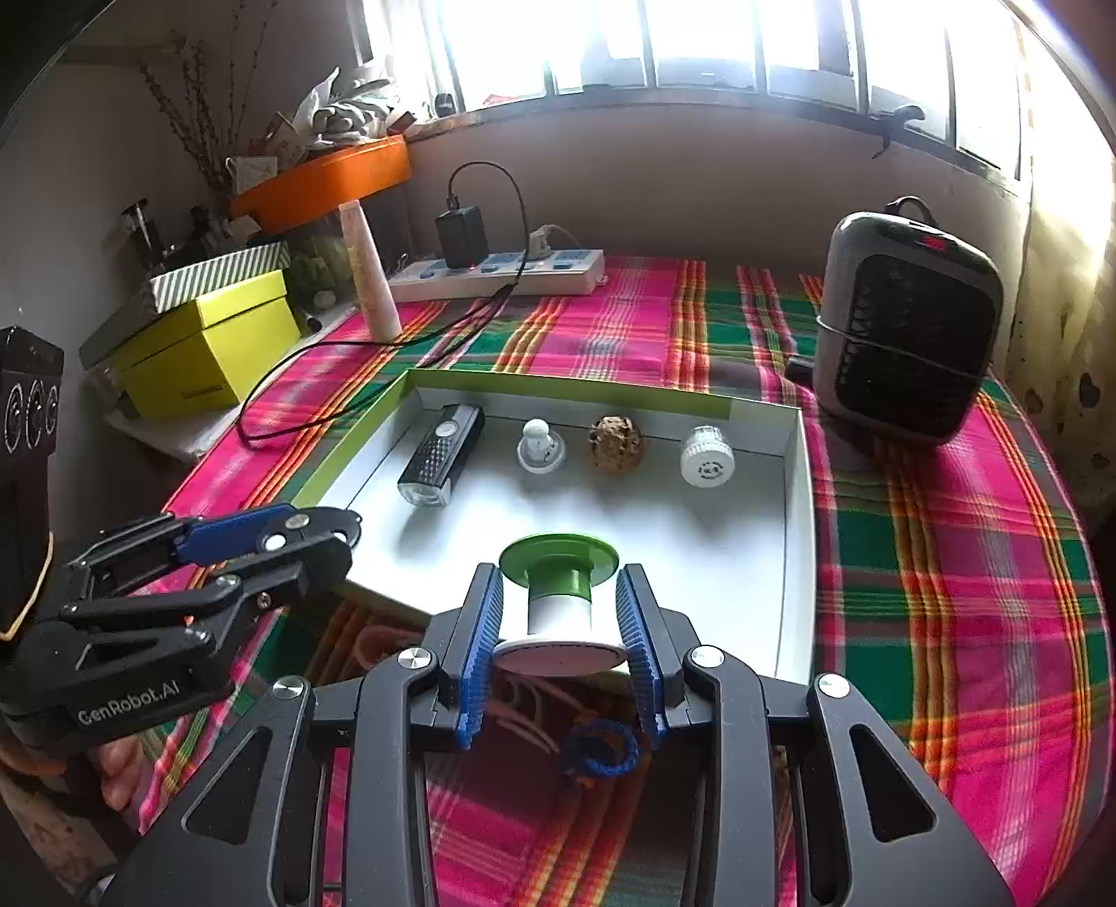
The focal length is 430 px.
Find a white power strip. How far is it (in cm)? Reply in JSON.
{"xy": [567, 272], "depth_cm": 38.5}
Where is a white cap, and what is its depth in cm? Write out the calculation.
Location: (706, 464)
Edge pixels: (707, 425), (707, 487)
Apparent size = 487 − 425 = 62 px
Real size ≈ 3.0 cm
Distance from the camera = focal length × real size ÷ apparent size = 430 × 3.0 ÷ 62 = 20.8 cm
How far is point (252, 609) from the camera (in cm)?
9.8
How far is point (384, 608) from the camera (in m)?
0.166
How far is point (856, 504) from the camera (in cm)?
18.7
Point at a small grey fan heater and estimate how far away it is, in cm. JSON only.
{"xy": [908, 319], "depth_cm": 16.0}
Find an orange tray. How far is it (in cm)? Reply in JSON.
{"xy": [304, 193], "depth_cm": 39.4}
